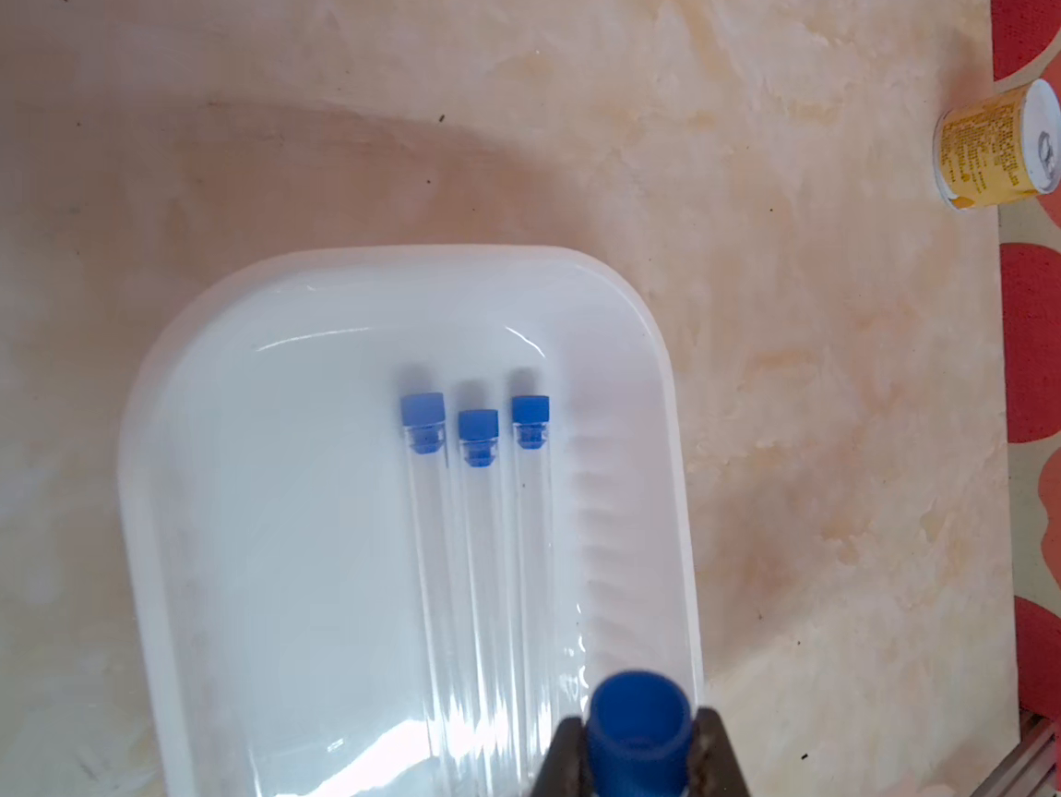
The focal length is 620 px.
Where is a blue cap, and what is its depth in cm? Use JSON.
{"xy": [637, 727], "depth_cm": 8.6}
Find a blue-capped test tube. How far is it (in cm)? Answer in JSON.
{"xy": [453, 704], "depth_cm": 24.6}
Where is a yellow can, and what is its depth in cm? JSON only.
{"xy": [1000, 138], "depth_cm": 44.1}
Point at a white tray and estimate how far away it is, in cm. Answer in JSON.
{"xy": [262, 468], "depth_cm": 20.6}
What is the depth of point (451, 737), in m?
0.246
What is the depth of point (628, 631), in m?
0.263
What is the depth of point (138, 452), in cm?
13.7
